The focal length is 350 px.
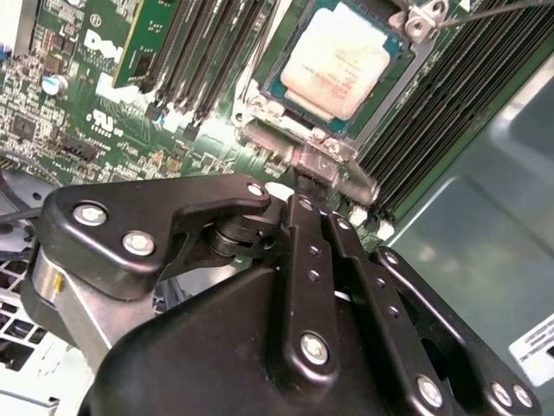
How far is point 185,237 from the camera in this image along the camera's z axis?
10.0 centimetres

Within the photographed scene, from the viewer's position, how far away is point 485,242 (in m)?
0.158

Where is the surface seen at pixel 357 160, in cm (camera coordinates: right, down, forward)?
(4.7, -2.6, 19.7)

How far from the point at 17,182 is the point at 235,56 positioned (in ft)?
0.547

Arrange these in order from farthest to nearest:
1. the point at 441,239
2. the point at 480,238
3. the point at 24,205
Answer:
the point at 24,205
the point at 441,239
the point at 480,238

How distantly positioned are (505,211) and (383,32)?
10.0 centimetres

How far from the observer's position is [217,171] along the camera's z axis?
20.4cm

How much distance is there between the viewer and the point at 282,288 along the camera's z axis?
7.7cm

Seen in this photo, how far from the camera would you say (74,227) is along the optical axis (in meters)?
0.065

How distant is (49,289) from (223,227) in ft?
0.166

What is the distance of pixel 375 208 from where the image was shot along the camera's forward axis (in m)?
0.204

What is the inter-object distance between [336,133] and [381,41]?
0.049 metres

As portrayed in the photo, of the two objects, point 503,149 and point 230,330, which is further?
point 503,149

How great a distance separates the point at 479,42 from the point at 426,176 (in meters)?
0.073

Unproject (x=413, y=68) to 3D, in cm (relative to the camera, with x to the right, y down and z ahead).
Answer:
(7.0, -7.0, 17.3)

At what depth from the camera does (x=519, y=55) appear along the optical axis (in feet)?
0.554

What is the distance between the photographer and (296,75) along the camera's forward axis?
168 millimetres

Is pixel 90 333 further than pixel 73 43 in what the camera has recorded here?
No

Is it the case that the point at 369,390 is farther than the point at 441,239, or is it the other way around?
the point at 441,239

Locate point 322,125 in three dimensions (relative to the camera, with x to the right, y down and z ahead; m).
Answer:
(0.025, -0.043, 0.185)

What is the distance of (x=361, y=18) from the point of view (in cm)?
15.7

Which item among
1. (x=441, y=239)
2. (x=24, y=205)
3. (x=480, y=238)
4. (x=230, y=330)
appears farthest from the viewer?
(x=24, y=205)

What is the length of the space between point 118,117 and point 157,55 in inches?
1.76
